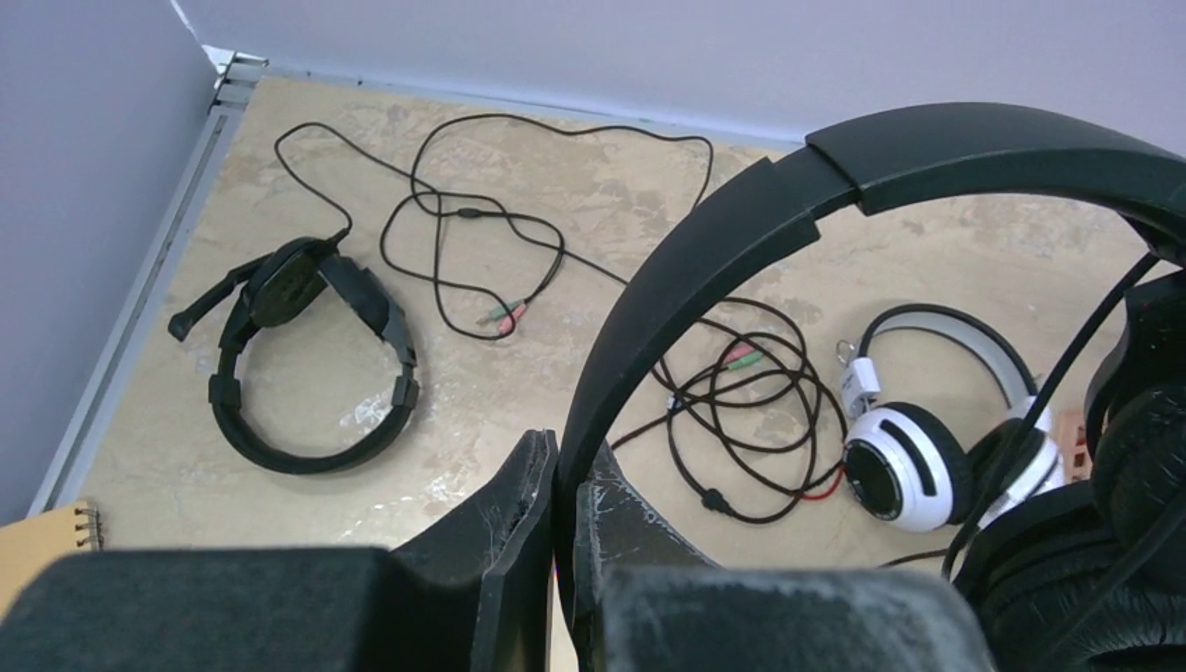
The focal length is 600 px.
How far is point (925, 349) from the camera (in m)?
0.568
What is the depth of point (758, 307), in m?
0.571
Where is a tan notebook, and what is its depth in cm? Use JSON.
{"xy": [59, 532], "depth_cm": 45.1}
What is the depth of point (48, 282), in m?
0.486
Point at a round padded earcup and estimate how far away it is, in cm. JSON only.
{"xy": [916, 413], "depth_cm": 45.4}
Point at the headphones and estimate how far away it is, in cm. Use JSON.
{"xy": [290, 273], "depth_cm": 48.6}
